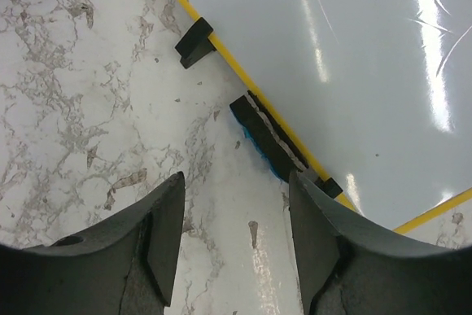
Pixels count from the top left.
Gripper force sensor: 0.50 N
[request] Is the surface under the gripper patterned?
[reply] Yes, it is.
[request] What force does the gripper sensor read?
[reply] 0.50 N
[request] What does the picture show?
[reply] Two dark gripper fingers are over a white marble-patterned surface, near a glossy white board with yellow trim and small black items along its edge.
[request] How far away from the viewer does the spot located at (265, 144) sit, in centimeters? A rough figure will do. Format: JSON
[reply] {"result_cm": 23}
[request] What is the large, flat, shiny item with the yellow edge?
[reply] A whiteboard-like panel
